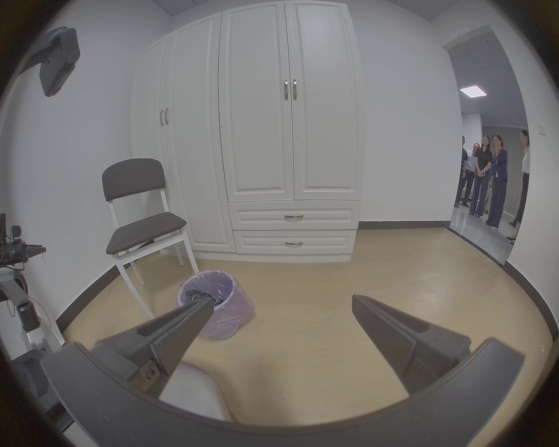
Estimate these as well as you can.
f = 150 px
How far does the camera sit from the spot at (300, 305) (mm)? Approximately 704 millimetres
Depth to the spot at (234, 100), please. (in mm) Approximately 658 millimetres
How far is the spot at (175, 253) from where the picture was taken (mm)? Approximately 1126 millimetres
